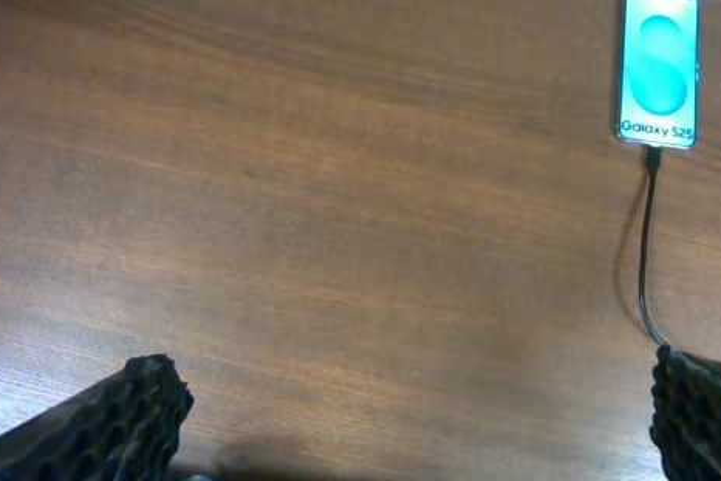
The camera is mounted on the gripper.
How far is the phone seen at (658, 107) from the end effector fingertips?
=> Something like 41.5 cm.
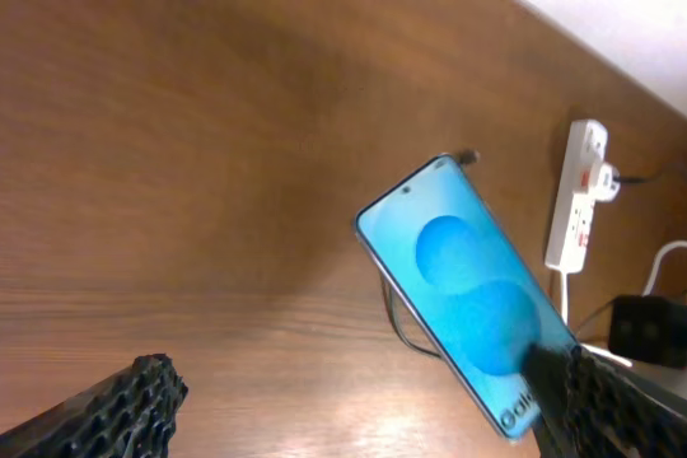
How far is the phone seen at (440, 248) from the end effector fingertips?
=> Something like 12.6 cm.
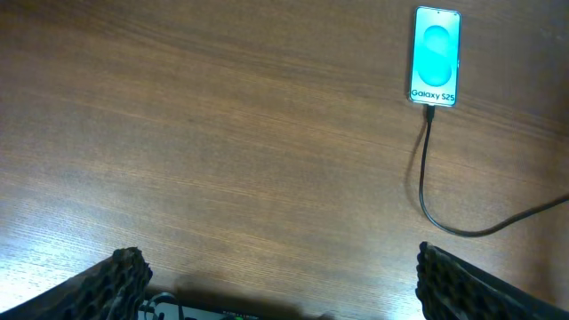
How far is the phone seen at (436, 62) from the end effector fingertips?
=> Something like 43.2 cm.
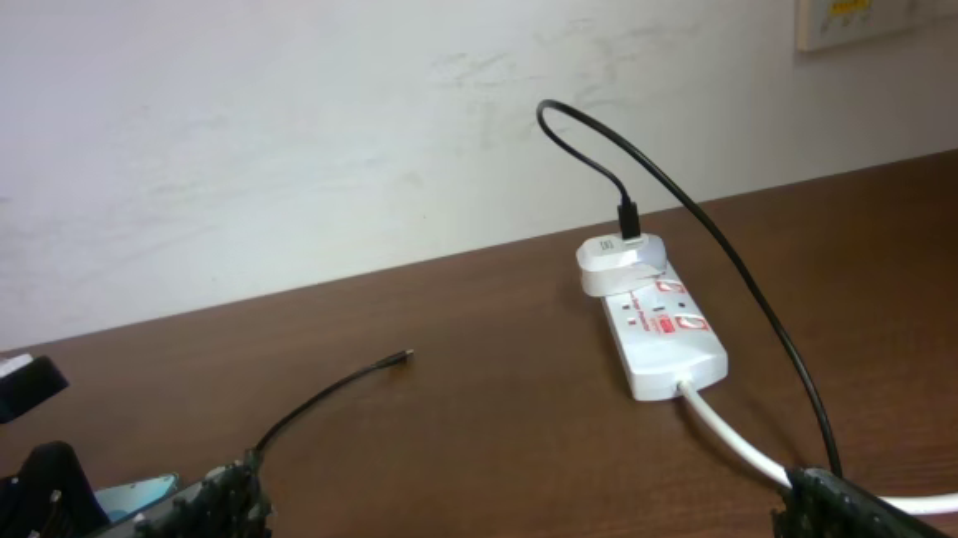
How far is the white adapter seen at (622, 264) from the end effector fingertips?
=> Something like 33.6 cm.
